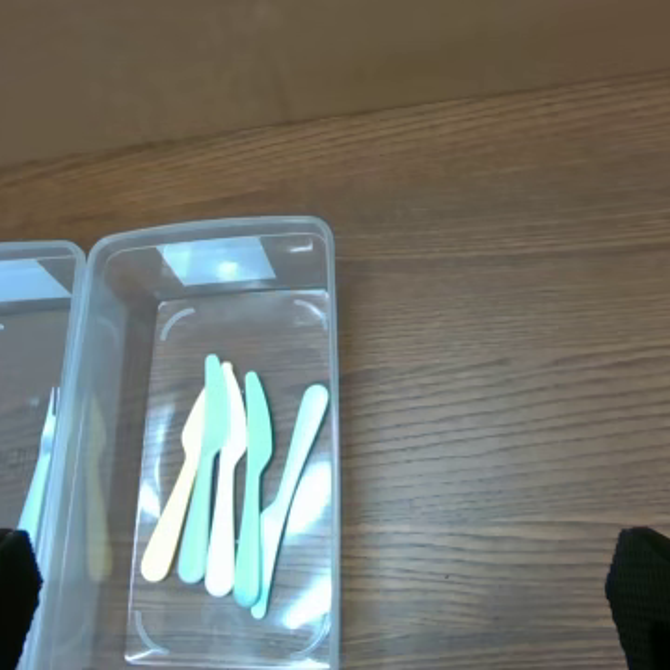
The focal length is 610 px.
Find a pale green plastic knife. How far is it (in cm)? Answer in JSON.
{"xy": [259, 436], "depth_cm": 47.1}
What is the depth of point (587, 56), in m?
0.527
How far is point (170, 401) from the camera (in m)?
0.504
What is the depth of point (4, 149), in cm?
61.4
